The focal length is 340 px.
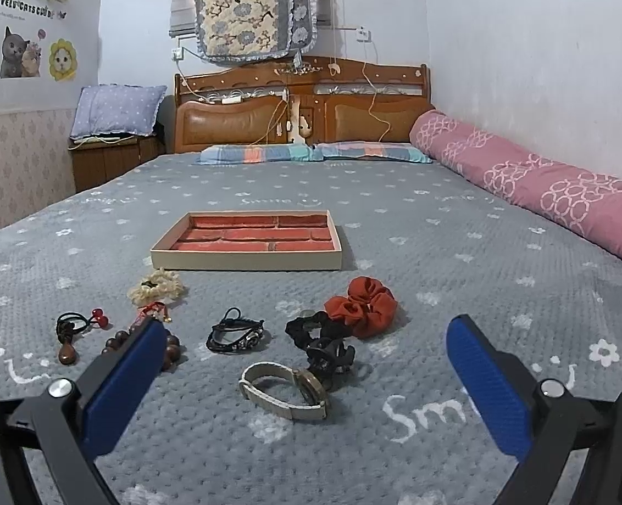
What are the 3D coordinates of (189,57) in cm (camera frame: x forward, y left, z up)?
(201.9, 87.7, 137.9)

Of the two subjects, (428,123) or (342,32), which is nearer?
(428,123)

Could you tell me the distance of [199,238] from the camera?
684 millimetres

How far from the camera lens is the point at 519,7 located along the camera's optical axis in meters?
0.946

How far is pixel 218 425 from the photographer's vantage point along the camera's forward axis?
0.859ft

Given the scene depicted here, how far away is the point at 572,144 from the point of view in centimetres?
87.4

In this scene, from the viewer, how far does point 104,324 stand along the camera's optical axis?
38.5 centimetres

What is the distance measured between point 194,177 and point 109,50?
67.53 inches

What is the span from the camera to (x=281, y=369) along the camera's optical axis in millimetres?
307

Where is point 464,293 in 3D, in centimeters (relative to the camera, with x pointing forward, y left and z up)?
(47.1, -23.0, -6.5)

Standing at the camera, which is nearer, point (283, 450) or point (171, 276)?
point (283, 450)

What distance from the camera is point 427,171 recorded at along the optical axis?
4.886ft

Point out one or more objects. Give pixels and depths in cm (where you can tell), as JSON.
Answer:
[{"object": "pale strap", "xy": [288, 391], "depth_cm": 30.8}, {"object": "black braided bracelet", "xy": [235, 335]}, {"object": "orange-red scrunchie", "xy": [362, 305], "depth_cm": 41.2}]

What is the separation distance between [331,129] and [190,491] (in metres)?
2.138

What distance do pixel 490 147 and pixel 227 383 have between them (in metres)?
1.398

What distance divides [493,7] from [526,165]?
2.808ft

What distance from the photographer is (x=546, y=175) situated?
0.840 m
